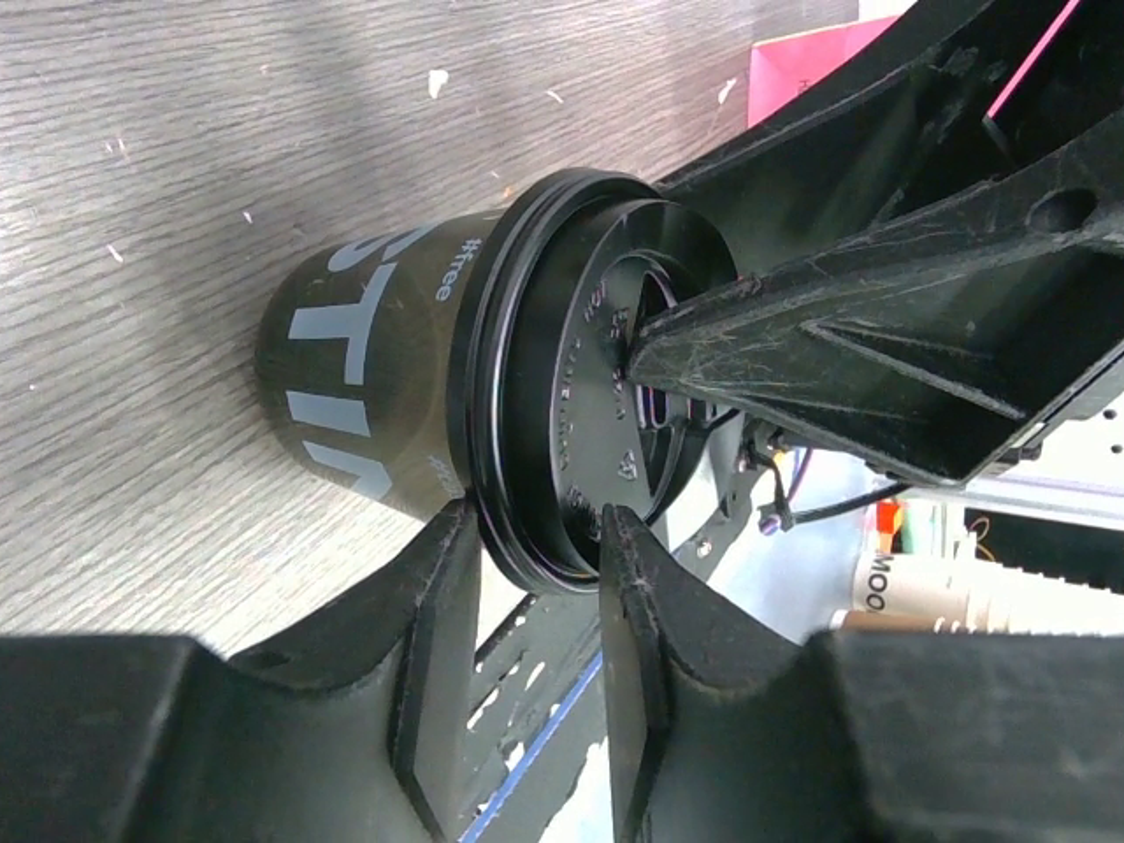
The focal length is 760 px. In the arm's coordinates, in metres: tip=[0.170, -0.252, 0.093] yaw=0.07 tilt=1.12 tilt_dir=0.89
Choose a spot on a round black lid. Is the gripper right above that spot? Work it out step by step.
Round black lid: at (575, 403)
Spot straight below the gripper: (352, 482)
Offset right in the image ≈ -0.002 m
Offset up in the image ≈ 0.023 m
Image right, in the arm's axes = (cos(yaw), sin(yaw)) = (cos(0.07), sin(0.07)) = (0.998, 0.070)
Image up, in the arm's axes = (-sin(yaw), cos(yaw)) = (-0.070, 0.998)
Move = offset right × image right + offset up × image up = -0.002 × (0.998, 0.070) + 0.023 × (-0.070, 0.998) = (-0.004, 0.023) m
Goal = tip + move = (0.170, -0.252) + (-0.004, 0.023) = (0.166, -0.229) m
Length of the move = √((-0.004)² + 0.023²) = 0.023 m
Lined up (within 0.02 m)? 0.023 ≥ 0.02, so no
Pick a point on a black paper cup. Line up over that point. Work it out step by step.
Black paper cup: at (346, 360)
Spot straight below the gripper: (352, 482)
Offset right in the image ≈ -0.010 m
Offset up in the image ≈ 0.029 m
Image right, in the arm's axes = (cos(yaw), sin(yaw)) = (cos(0.07), sin(0.07)) = (0.998, 0.070)
Image up, in the arm's axes = (-sin(yaw), cos(yaw)) = (-0.070, 0.998)
Move = offset right × image right + offset up × image up = -0.010 × (0.998, 0.070) + 0.029 × (-0.070, 0.998) = (-0.012, 0.028) m
Goal = tip + move = (0.170, -0.252) + (-0.012, 0.028) = (0.158, -0.224) m
Length of the move = √((-0.012)² + 0.028²) = 0.030 m
Lined up before moving (within 0.02 m)? 0.030 ≥ 0.02, so no
